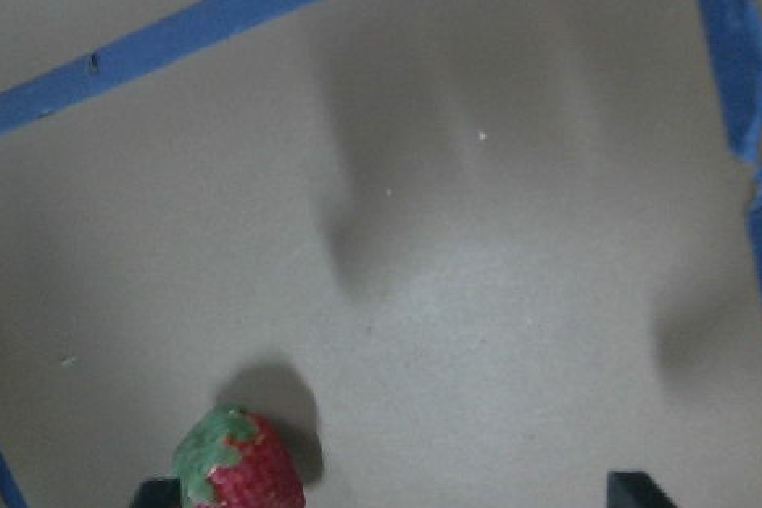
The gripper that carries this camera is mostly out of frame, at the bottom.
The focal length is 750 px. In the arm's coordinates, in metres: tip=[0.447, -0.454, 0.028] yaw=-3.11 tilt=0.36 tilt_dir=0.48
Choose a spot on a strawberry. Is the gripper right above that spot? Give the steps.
Strawberry: at (232, 463)
Going straight down, the gripper lands at: (424, 424)
Error right in the picture ≈ -0.047 m
Error up in the picture ≈ -0.010 m
Picture right, in the arm's axes = (cos(yaw), sin(yaw)) = (cos(-3.11), sin(-3.11)) = (-1.000, -0.032)
Picture up, in the arm's axes = (-sin(yaw), cos(yaw)) = (0.032, -1.000)
Move = error right * picture right + error up * picture up = -0.047 * (-1.000, -0.032) + (-0.010) * (0.032, -1.000) = (0.047, 0.012) m
Goal = tip + move = (0.447, -0.454) + (0.047, 0.012) = (0.494, -0.442) m
Distance to move = sqrt(0.047^2 + 0.012^2) = 0.049 m
Lined up (within 0.02 m)? 0.049 >= 0.02, so no
